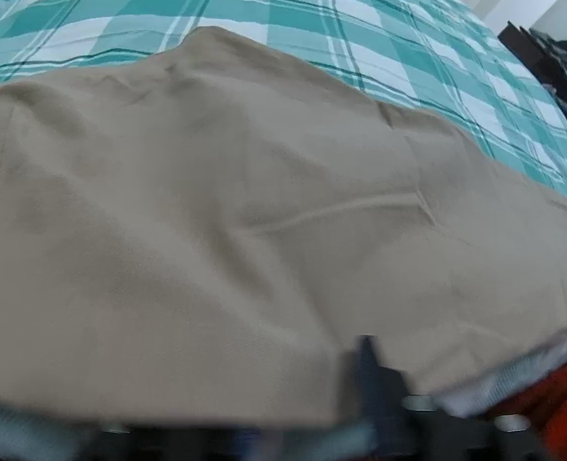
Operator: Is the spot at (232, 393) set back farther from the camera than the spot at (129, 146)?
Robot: no
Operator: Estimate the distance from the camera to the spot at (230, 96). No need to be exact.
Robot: approx. 19 centimetres
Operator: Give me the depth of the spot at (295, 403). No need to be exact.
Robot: approx. 11 centimetres
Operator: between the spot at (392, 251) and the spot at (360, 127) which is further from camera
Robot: the spot at (360, 127)
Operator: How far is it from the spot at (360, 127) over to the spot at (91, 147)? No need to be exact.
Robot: approx. 18 centimetres
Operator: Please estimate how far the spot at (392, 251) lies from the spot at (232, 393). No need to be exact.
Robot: approx. 11 centimetres
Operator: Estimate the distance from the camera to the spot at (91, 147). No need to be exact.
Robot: approx. 15 centimetres
